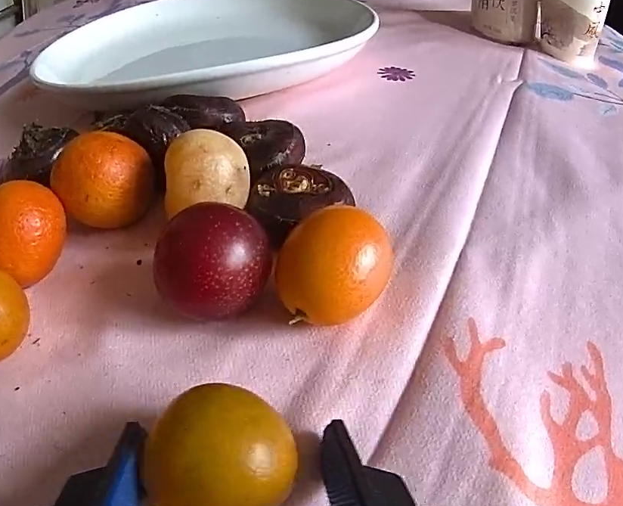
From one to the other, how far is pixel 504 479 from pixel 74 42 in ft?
1.37

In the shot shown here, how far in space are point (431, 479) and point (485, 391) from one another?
0.111ft

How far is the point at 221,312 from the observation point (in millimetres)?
143

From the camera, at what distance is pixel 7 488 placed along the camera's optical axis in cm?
10.4

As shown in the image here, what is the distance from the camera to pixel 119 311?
0.16 meters

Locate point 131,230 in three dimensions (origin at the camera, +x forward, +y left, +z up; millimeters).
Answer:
(192, 78, 11)

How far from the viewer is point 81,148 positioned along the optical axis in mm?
171

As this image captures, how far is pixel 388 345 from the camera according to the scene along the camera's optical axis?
146 mm

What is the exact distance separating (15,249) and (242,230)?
8.9 centimetres

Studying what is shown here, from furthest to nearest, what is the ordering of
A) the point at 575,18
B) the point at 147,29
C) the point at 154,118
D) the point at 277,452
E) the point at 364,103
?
the point at 147,29, the point at 575,18, the point at 364,103, the point at 154,118, the point at 277,452

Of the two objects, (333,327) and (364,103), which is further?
(364,103)

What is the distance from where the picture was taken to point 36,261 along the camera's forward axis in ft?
0.51

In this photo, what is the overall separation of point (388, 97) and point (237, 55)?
0.12 meters

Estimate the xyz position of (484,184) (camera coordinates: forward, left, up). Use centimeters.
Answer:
(21.0, -8.2, 3.4)

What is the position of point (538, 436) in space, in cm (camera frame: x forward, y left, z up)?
(12.1, -7.1, -5.1)

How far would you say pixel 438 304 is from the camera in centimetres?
15.7

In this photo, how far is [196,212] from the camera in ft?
0.47

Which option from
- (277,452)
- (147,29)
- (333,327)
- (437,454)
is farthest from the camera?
(147,29)

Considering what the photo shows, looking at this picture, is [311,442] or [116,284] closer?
[311,442]

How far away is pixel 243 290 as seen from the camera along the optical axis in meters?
0.14

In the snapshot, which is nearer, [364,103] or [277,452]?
[277,452]

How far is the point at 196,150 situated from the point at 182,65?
19.0 centimetres

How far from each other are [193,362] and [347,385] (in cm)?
4.9
